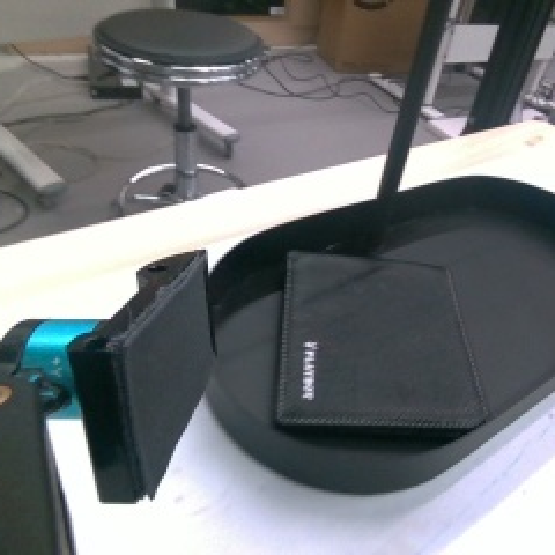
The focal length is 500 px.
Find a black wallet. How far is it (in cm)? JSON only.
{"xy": [375, 361], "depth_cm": 24.4}
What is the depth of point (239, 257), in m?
0.27
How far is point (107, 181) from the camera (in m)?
1.42
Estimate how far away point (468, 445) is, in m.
0.21
